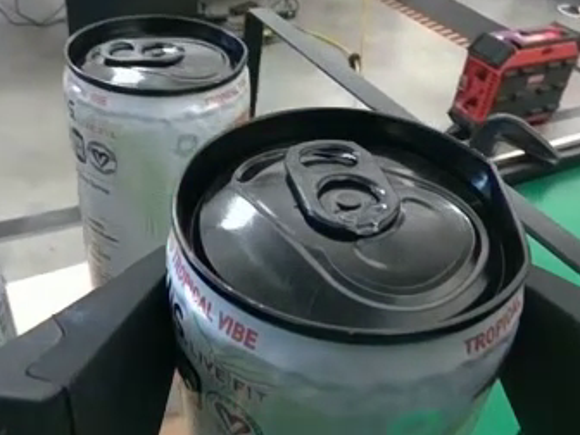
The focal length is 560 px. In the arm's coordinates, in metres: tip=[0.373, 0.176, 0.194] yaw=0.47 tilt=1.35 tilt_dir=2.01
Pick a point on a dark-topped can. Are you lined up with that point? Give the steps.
Dark-topped can: at (327, 232)
Going straight down, the gripper lands at: (332, 273)
Gap right in the image ≈ -0.007 m
Gap up in the image ≈ -0.017 m (as if seen from straight overhead; perspective puts the point's pixel above the landing spot)
Image right, in the arm's axes = (cos(yaw), sin(yaw)) = (cos(0.47), sin(0.47)) = (0.892, 0.453)
Image up, in the arm's axes = (-sin(yaw), cos(yaw)) = (-0.453, 0.892)
Move = gap right × image right + gap up × image up = -0.007 × (0.892, 0.453) + (-0.017) × (-0.453, 0.892) = (0.001, -0.018) m
Goal = tip + move = (0.373, 0.176) + (0.001, -0.018) = (0.374, 0.158) m
Length of the move = √(0.001² + (-0.018)²) = 0.018 m
Lined up (within 0.02 m)? 0.018 < 0.02, so yes
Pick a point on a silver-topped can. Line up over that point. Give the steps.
Silver-topped can: at (156, 56)
Going straight down, the gripper lands at: (332, 273)
Gap right in the image ≈ -0.050 m
Gap up in the image ≈ 0.079 m
Image right, in the arm's axes = (cos(yaw), sin(yaw)) = (cos(0.47), sin(0.47)) = (0.892, 0.453)
Image up, in the arm's axes = (-sin(yaw), cos(yaw)) = (-0.453, 0.892)
Move = gap right × image right + gap up × image up = -0.050 × (0.892, 0.453) + 0.079 × (-0.453, 0.892) = (-0.080, 0.048) m
Goal = tip + move = (0.373, 0.176) + (-0.080, 0.048) = (0.293, 0.224) m
Length of the move = √((-0.080)² + 0.048²) = 0.093 m
Already lined up (within 0.02 m)? 0.093 ≥ 0.02, so no
